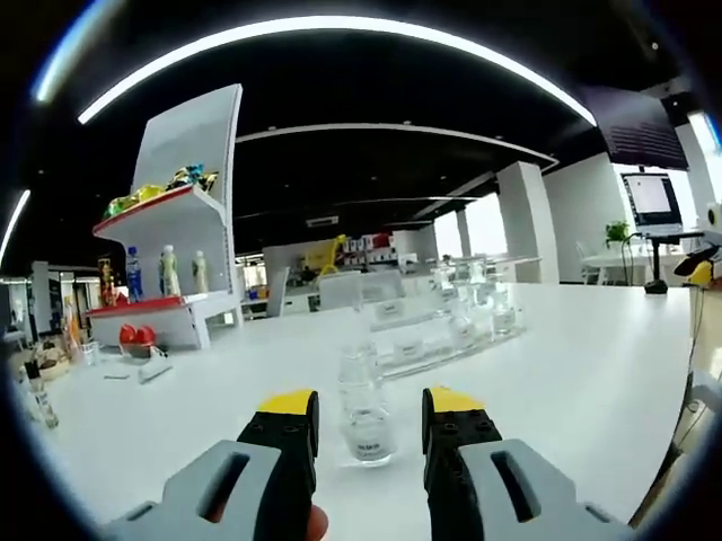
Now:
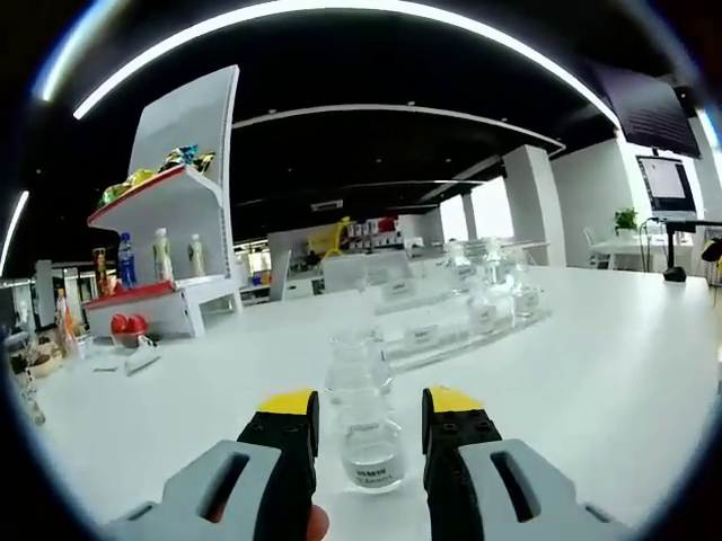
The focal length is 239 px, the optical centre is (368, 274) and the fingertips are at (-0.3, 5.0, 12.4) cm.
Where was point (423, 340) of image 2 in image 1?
[410, 354]
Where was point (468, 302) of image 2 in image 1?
[450, 321]
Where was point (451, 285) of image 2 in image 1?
[436, 306]
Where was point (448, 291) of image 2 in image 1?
[433, 311]
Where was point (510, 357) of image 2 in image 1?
[486, 368]
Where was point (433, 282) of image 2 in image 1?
[421, 303]
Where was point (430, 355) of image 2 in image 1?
[416, 366]
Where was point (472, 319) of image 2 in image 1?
[453, 336]
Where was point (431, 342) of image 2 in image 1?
[417, 355]
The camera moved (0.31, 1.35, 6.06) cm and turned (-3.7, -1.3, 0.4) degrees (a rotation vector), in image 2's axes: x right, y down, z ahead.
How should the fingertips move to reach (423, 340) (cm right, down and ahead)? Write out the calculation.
In image 1: (410, 354)
Lens distortion: small
Without the rotation = (410, 354) rotated by (3.7, 1.3, -0.4) degrees = (415, 337)
Parallax in x = 415 - 423 = -8 px, too small to triangulate
Depth by eye: about 29.5 cm
Right of the camera: about 7.1 cm
Down from the camera: about 8.7 cm
Offset = (right, down, depth) - fingertips = (7.1, 8.7, 29.5) - (-0.3, 5.0, 12.4) = (7.4, 3.7, 17.1) cm
Between the fingers? no
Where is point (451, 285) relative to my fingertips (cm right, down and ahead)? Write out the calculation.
In image 1: (436, 306)
Lens distortion: small
Without the rotation = (436, 306) rotated by (3.7, 1.3, -0.4) degrees = (442, 290)
Parallax in x = 442 - 451 = -9 px, too small to triangulate
Depth by eye: about 34.9 cm
Right of the camera: about 12.7 cm
Down from the camera: about 1.8 cm
Offset = (right, down, depth) - fingertips = (12.7, 1.8, 34.9) - (-0.3, 5.0, 12.4) = (13.0, -3.2, 22.5) cm
Between the fingers? no
